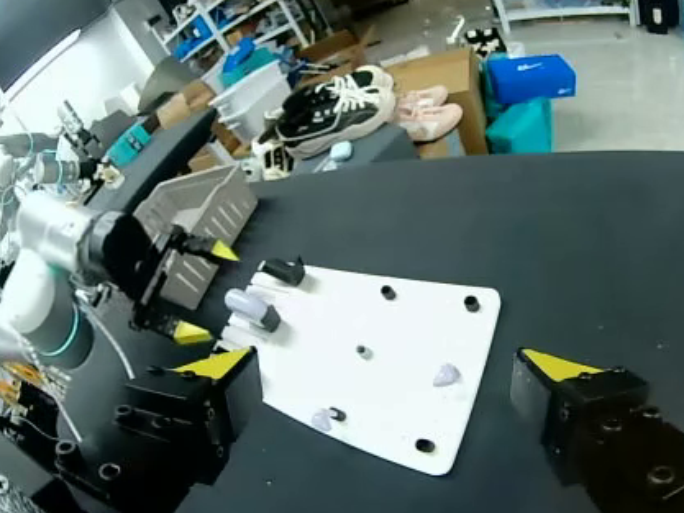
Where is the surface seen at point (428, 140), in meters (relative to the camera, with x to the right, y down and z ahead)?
(0.222, -0.302, 0.841)

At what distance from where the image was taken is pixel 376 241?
383 mm

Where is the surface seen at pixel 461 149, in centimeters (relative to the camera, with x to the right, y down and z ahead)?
(37.2, -33.4, 100.1)

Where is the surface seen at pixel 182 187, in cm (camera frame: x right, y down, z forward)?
(-34.0, -13.7, 66.8)

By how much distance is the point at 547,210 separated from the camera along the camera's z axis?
0.293 metres

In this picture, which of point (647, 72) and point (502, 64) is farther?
point (647, 72)

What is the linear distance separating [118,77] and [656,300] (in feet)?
18.037

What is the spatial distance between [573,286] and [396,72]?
1.252m

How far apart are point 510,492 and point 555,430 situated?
178 millimetres

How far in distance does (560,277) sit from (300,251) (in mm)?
303

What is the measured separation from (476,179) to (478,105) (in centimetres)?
85.5

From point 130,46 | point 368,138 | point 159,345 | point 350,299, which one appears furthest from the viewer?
point 130,46

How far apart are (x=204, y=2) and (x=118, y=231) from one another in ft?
13.732

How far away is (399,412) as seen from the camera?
250 millimetres

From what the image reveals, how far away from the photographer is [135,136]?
1.881m

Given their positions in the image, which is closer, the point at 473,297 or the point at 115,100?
the point at 473,297

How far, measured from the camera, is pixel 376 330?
306mm

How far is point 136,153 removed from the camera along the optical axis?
75.03 inches

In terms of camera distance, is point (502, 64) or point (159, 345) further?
point (502, 64)

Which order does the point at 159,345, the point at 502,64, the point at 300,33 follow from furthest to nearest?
1. the point at 300,33
2. the point at 502,64
3. the point at 159,345

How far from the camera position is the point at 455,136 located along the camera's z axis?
93.4 cm

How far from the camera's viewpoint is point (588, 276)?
0.235 m

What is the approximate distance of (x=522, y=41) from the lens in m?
1.992
